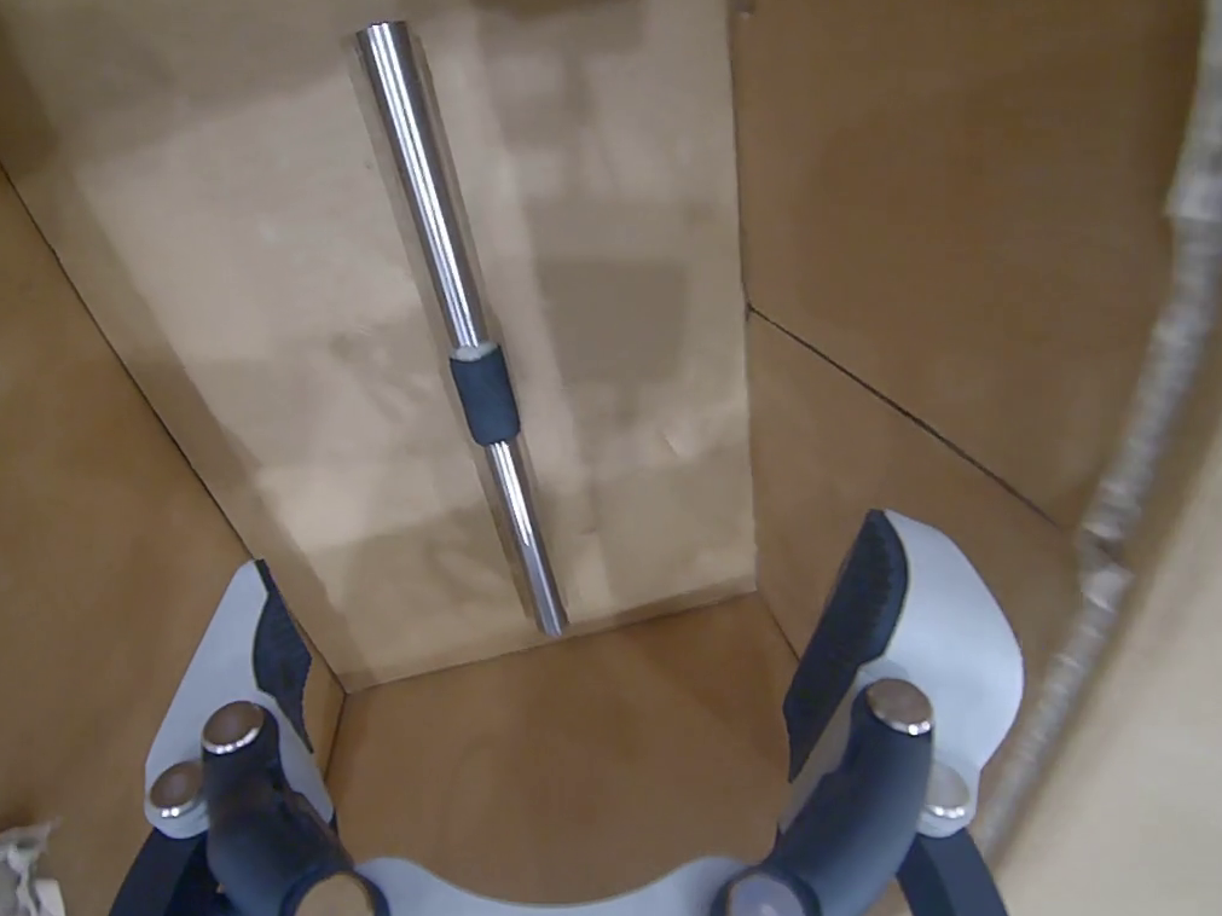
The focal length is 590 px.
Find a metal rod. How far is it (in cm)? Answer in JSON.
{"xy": [424, 183], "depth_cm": 17.0}
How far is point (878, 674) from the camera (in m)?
0.082
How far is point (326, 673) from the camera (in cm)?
28.7
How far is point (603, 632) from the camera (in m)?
0.299
